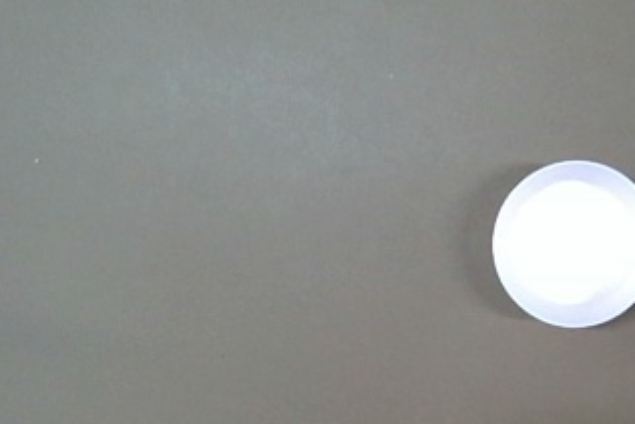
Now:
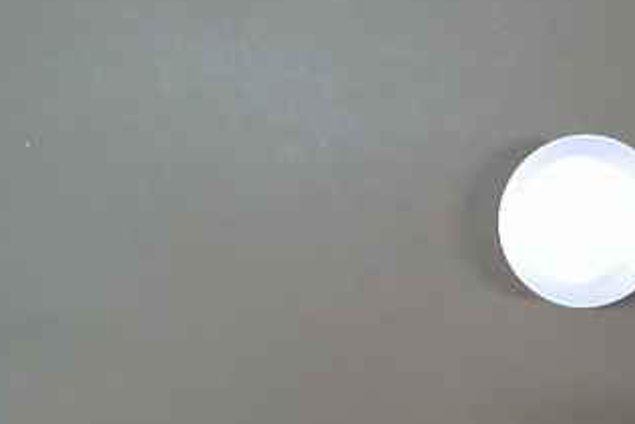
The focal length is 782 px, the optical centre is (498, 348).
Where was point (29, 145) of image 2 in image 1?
[38, 162]
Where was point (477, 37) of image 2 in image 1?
[475, 65]
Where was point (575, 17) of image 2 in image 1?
[570, 47]
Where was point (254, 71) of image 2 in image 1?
[258, 94]
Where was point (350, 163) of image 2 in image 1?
[350, 184]
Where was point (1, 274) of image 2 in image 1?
[7, 286]
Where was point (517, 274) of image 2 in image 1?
[510, 294]
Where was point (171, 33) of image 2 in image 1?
[179, 56]
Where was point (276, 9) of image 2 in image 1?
[281, 34]
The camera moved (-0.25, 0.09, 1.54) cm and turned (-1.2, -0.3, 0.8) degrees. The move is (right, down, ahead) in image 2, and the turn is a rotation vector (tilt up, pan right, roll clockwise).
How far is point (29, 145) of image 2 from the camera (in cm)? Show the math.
In image 1: (38, 162)
Lens distortion: small
Without the rotation = (38, 162) rotated by (1.2, 0.3, -0.8) degrees = (38, 152)
Shift in x = 38 − 29 = 9 px, too small to triangulate
Estimated depth ≈ 59.2 cm
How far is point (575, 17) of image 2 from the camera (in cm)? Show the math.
In image 1: (570, 47)
Lens distortion: small
Without the rotation = (570, 47) rotated by (1.2, 0.3, -0.8) degrees = (570, 27)
Shift in y = 27 − 17 = 10 px
Pixels from centre = 27 − 348 = -321 px
Depth = (focal length × move down − pixels from centre × move ahead) / shift = (782 × 0.09 − (-321) × 1.54) / 10 = (70.38 − (-494.34)) / 10 = 564.72 / 10 = 56.5 cm
